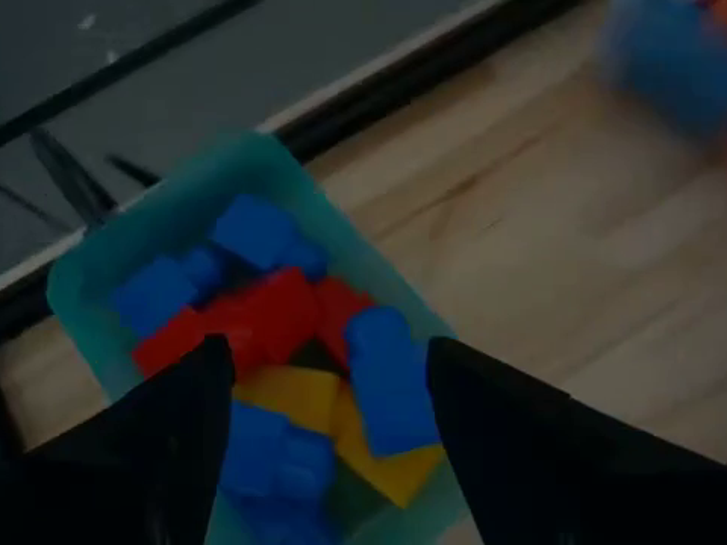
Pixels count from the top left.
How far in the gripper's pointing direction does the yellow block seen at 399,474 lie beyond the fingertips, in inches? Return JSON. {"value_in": 3}
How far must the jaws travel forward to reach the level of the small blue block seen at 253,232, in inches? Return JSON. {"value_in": 6}
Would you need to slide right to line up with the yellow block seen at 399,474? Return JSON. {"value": true}
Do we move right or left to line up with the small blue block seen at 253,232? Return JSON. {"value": "left"}
